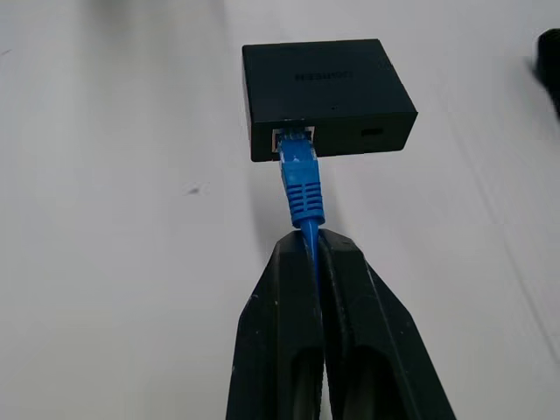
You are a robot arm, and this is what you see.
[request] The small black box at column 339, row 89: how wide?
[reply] 0.055 metres
